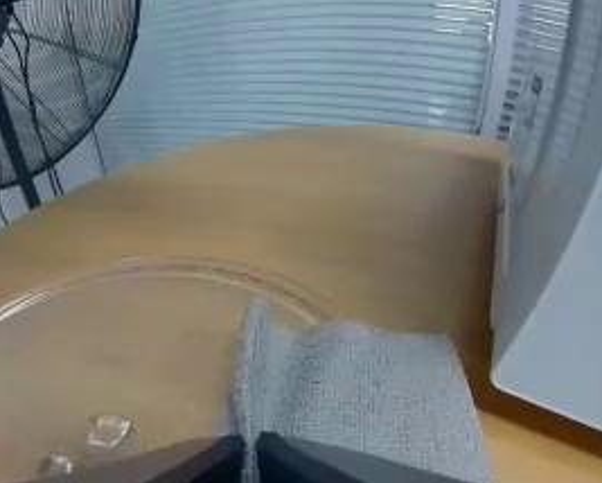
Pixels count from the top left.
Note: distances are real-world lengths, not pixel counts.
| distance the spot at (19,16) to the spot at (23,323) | 72.4 centimeters. |
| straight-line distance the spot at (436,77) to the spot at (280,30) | 31.2 centimeters. |
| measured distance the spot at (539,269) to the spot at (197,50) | 81.4 centimeters. |
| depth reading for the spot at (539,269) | 11.2 centimeters. |
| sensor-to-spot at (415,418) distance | 11.6 centimeters. |
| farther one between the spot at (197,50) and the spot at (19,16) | The spot at (197,50). |
